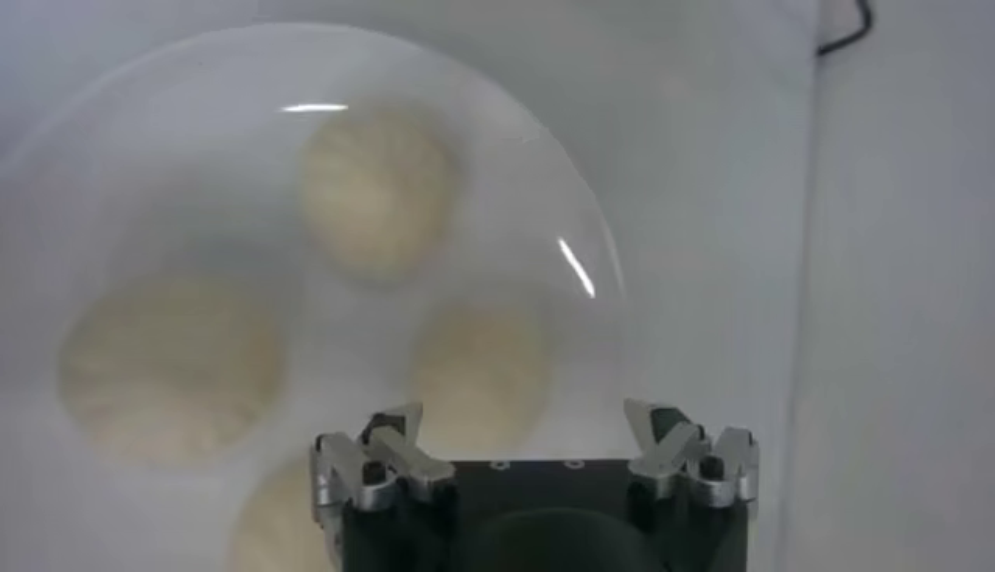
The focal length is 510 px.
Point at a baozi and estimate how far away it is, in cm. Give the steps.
Position in the image: (479, 370)
Endpoints: (411, 378), (551, 378)
Apparent size = 551 - 411 = 140 px
Real size ≈ 8.2 cm
Depth = focal length · real size / apparent size = 510 · 8.2 / 140 = 29.9 cm
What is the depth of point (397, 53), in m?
0.254
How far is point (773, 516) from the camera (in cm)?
39.2
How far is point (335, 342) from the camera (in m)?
0.258
